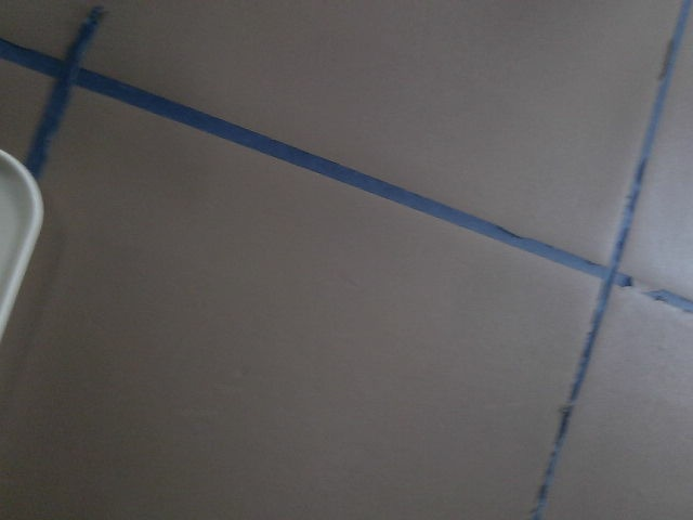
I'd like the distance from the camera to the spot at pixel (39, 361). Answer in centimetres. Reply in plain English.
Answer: The distance between the lens and the spot at pixel (39, 361) is 26.5 centimeters.
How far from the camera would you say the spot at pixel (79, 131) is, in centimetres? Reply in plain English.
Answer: The distance between the camera and the spot at pixel (79, 131) comes out to 26.7 centimeters.
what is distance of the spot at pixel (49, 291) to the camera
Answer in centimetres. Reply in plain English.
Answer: The spot at pixel (49, 291) appears at a camera distance of 26.6 centimeters.
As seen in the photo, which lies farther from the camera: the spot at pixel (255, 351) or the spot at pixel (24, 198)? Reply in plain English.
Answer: Of the spot at pixel (255, 351) and the spot at pixel (24, 198), the camera is farther from the spot at pixel (255, 351).
